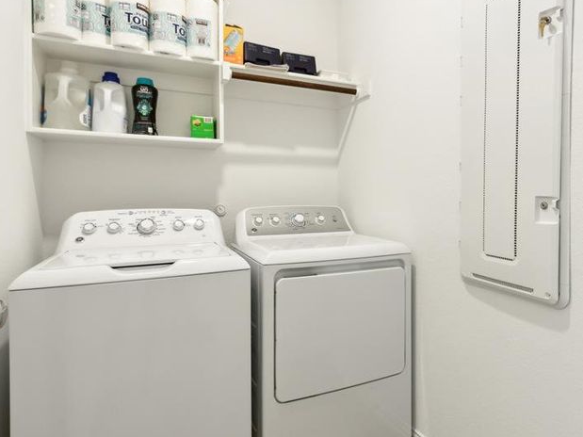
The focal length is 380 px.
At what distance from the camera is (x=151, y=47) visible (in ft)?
5.65

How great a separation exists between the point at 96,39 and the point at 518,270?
5.97 ft

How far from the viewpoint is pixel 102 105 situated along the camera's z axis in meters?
1.79

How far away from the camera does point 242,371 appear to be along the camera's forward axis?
4.64 ft

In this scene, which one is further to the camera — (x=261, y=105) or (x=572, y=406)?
(x=261, y=105)

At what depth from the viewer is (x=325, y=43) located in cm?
232

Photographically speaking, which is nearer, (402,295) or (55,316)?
(55,316)

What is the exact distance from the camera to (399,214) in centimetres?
176

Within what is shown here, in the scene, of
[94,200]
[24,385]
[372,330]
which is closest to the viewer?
[24,385]

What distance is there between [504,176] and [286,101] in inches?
55.7

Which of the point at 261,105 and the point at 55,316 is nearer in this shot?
the point at 55,316

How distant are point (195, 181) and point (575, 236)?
5.73ft

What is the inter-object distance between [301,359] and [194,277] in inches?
20.4

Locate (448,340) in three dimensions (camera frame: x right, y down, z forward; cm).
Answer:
(64, 49, 150)

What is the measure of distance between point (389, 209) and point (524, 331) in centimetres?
84

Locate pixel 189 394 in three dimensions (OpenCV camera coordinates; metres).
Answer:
(-0.33, 0.58, 1.36)

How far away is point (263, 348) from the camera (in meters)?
1.46

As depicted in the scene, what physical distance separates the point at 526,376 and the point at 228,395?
999 millimetres

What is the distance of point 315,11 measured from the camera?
7.50 feet

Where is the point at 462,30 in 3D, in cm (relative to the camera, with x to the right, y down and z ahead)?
(64, -70, 132)

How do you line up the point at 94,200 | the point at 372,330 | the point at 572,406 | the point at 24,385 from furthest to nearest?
the point at 94,200
the point at 372,330
the point at 24,385
the point at 572,406

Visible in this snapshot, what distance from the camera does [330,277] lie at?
1512 mm

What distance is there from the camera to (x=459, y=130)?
1.37m
